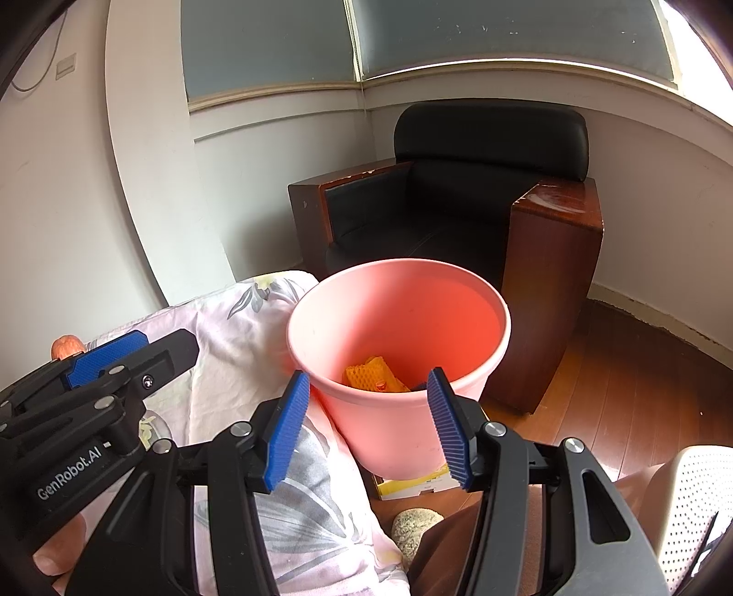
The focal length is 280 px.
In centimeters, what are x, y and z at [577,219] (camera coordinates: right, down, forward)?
(35.8, -14.2, 36.8)

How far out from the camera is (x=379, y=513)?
1.642ft

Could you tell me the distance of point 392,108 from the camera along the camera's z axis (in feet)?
4.06

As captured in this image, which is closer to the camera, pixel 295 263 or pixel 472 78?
pixel 472 78

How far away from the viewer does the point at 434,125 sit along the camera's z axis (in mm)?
949

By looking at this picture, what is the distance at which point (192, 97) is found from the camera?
71.7cm

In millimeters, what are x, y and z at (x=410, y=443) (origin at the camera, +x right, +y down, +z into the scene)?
(41, 137, 249)

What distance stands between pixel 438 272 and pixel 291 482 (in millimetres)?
288

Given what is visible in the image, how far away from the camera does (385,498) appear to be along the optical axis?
0.52 m

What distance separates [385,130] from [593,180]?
1.11 metres

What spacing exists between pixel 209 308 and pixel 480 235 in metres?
0.74

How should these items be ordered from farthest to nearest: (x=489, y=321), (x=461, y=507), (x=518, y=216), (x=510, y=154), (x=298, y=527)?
1. (x=510, y=154)
2. (x=461, y=507)
3. (x=518, y=216)
4. (x=489, y=321)
5. (x=298, y=527)

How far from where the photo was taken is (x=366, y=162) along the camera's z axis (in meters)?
1.50

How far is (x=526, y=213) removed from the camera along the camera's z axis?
1.375 ft

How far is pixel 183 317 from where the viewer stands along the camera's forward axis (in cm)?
37.4

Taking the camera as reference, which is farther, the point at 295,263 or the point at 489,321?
the point at 295,263

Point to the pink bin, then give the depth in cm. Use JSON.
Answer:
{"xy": [399, 330], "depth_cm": 41.1}

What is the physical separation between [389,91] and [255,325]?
4.548 ft
